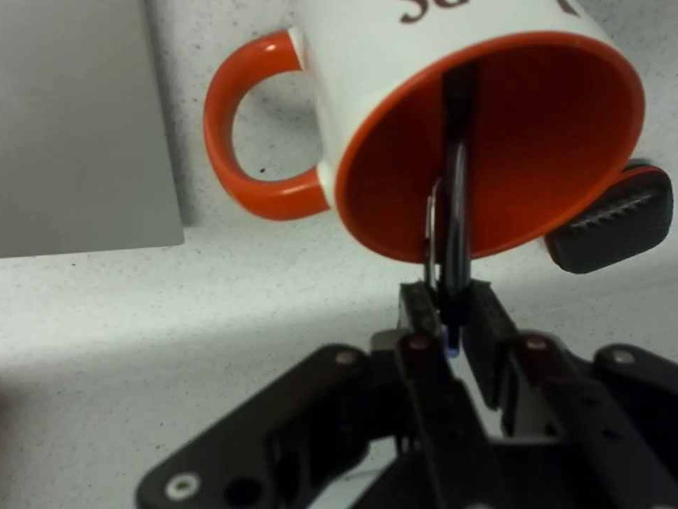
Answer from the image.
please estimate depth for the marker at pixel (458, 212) 0.152m
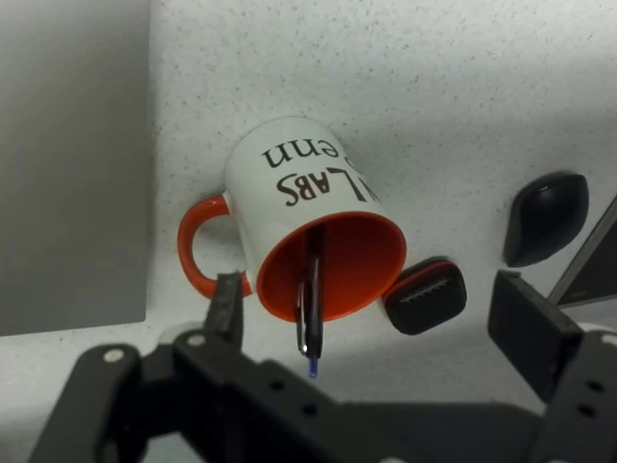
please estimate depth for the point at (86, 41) 0.215m
